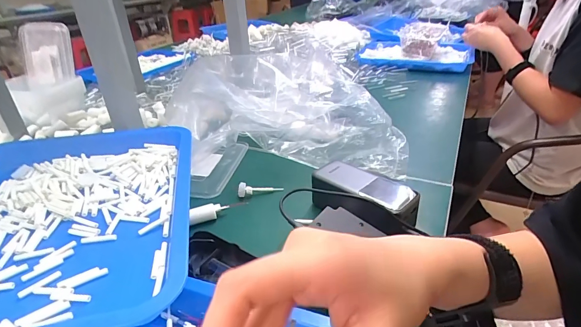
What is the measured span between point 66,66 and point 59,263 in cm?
63.7

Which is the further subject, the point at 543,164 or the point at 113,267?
the point at 543,164

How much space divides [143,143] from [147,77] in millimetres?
734

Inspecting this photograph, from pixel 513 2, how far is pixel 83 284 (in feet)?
6.063

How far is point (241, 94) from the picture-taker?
0.628 meters

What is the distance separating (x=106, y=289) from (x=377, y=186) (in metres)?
0.295

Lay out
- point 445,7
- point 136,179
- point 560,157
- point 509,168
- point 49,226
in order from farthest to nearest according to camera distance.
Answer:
point 445,7
point 509,168
point 560,157
point 136,179
point 49,226

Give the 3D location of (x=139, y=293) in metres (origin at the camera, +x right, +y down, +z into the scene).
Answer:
(-0.119, 0.102, 0.276)

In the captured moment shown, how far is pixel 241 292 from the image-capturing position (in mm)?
130

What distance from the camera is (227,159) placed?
660mm

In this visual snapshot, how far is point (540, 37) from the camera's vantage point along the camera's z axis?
2.832ft

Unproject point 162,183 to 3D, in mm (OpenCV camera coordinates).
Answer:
(-150, 24, 411)

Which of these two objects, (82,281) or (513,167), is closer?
(82,281)

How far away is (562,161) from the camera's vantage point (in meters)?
0.896

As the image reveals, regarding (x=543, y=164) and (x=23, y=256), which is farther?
(x=543, y=164)

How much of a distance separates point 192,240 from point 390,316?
289 millimetres

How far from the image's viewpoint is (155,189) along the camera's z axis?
1.310 ft

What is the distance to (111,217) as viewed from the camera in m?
0.355

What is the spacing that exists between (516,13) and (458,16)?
0.277 meters

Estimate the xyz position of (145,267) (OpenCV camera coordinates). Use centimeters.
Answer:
(-12.3, 8.8, 29.7)

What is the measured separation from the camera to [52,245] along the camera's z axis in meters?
0.323

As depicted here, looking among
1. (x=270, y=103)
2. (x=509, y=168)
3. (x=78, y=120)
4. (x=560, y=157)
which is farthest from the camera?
(x=509, y=168)

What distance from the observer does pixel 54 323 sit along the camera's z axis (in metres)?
0.245
